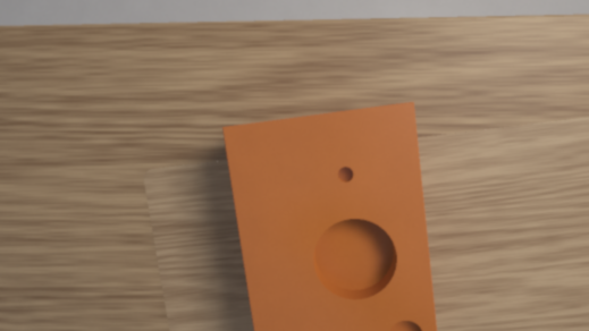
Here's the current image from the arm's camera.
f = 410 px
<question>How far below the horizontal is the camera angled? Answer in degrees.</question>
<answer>83</answer>
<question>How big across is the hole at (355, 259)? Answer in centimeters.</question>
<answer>5.3</answer>
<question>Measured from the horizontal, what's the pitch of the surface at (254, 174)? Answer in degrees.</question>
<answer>0</answer>
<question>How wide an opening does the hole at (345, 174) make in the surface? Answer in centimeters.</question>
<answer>1.0</answer>
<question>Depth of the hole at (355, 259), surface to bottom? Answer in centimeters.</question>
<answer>1.6</answer>
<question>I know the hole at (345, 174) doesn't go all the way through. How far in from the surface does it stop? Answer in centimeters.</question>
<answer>0.7</answer>
